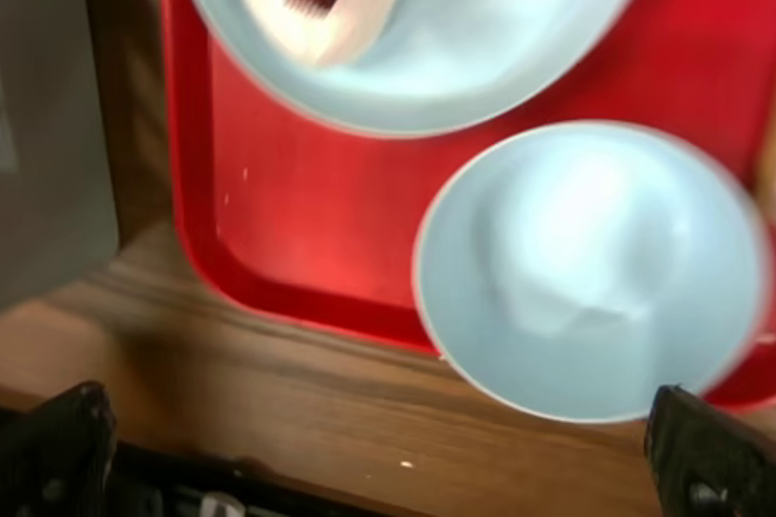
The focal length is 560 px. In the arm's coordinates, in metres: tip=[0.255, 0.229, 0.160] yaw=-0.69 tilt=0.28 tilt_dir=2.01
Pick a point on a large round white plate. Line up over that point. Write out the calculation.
Large round white plate: at (512, 2)
Going straight down, the gripper lands at: (467, 191)
Error right in the image: about 0.012 m
Error up in the image: about 0.071 m
Image right, in the arm's axes = (cos(yaw), sin(yaw)) = (cos(-0.69), sin(-0.69)) = (0.771, -0.637)
Image up, in the arm's axes = (-sin(yaw), cos(yaw)) = (0.637, 0.771)
Move = error right * image right + error up * image up = 0.012 * (0.771, -0.637) + 0.071 * (0.637, 0.771) = (0.054, 0.047) m
Goal = tip + move = (0.255, 0.229) + (0.054, 0.047) = (0.309, 0.276) m
Distance to move = sqrt(0.054^2 + 0.047^2) = 0.072 m
Lined up before moving (within 0.02 m)? 0.072 >= 0.02, so no
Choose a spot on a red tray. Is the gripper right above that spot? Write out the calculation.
Red tray: at (303, 198)
Going straight down, the gripper lands at: (467, 191)
Error right in the image: about -0.084 m
Error up in the image: about -0.020 m
Image right, in the arm's axes = (cos(yaw), sin(yaw)) = (cos(-0.69), sin(-0.69)) = (0.771, -0.637)
Image up, in the arm's axes = (-sin(yaw), cos(yaw)) = (0.637, 0.771)
Move = error right * image right + error up * image up = -0.084 * (0.771, -0.637) + (-0.020) * (0.637, 0.771) = (-0.078, 0.038) m
Goal = tip + move = (0.255, 0.229) + (-0.078, 0.038) = (0.177, 0.267) m
Distance to move = sqrt((-0.078)^2 + 0.038^2) = 0.087 m
Lined up (within 0.02 m)? 0.087 >= 0.02, so no
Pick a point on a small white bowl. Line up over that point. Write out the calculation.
Small white bowl: at (593, 251)
Going straight down, the gripper lands at: (467, 191)
Error right in the image: about 0.053 m
Error up in the image: about -0.031 m
Image right, in the arm's axes = (cos(yaw), sin(yaw)) = (cos(-0.69), sin(-0.69)) = (0.771, -0.637)
Image up, in the arm's axes = (-sin(yaw), cos(yaw)) = (0.637, 0.771)
Move = error right * image right + error up * image up = 0.053 * (0.771, -0.637) + (-0.031) * (0.637, 0.771) = (0.021, -0.058) m
Goal = tip + move = (0.255, 0.229) + (0.021, -0.058) = (0.276, 0.171) m
Distance to move = sqrt(0.021^2 + (-0.058)^2) = 0.062 m
Lined up before moving (within 0.02 m)? 0.062 >= 0.02, so no
